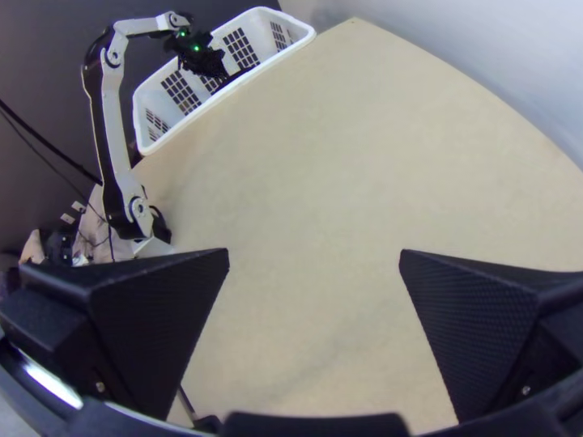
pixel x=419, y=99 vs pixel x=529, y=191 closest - Pixel x=529, y=191
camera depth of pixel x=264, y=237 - 43cm
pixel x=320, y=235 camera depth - 41cm
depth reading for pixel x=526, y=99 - 41cm
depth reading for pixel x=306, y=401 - 32cm
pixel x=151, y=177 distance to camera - 59cm
